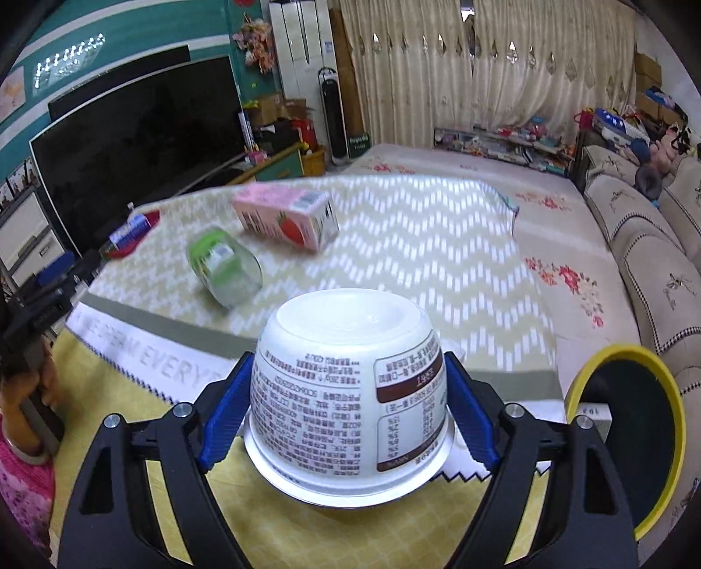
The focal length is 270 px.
Looking through the camera, the tabletop near (438, 244) is about 247mm away.
The image puts the upturned white tub near (350, 394) at a depth of 72mm.
distance from the upturned white tub near (350, 394) to the tabletop near (438, 244) is roughly 208mm
The spot at pixel (206, 122) has a depth from the camera of 1382mm.
The camera sees the spot at pixel (543, 201) at a depth of 1298mm.
Of the spot at pixel (559, 421) and the spot at pixel (558, 329), nearest the camera position is the spot at pixel (559, 421).
The real-world distance between the spot at pixel (197, 257) and the spot at pixel (559, 421) is approximately 305mm.
